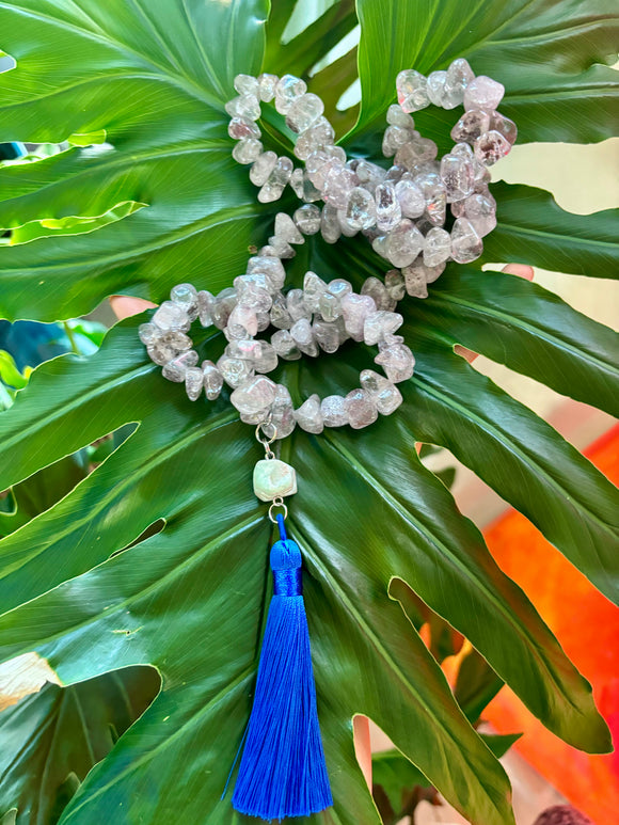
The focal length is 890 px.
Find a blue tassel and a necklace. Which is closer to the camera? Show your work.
Blue tassel: at (284, 708), depth ≈ 24.7 cm
Necklace: at (326, 330), depth ≈ 28.7 cm
Comparison: 24.7 < 28.7
Closer to the camera: blue tassel
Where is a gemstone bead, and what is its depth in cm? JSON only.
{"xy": [283, 412], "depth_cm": 27.9}
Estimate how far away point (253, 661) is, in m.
0.260
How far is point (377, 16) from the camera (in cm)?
27.4
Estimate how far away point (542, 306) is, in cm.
28.0
